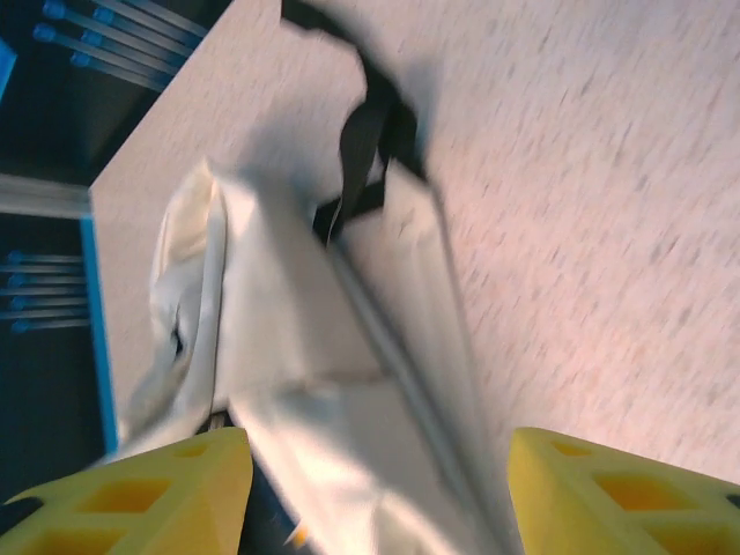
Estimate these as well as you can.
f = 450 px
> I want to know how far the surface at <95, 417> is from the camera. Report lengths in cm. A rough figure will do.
It's 71 centimeters away.
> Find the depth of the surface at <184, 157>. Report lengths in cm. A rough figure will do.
It's roughly 53 centimeters from the lens.
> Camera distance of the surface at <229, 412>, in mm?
It's roughly 231 millimeters from the lens.
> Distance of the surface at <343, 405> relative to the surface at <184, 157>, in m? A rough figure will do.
0.42 meters
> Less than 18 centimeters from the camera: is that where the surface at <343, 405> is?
no
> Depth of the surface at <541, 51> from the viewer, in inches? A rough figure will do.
Around 10 inches.
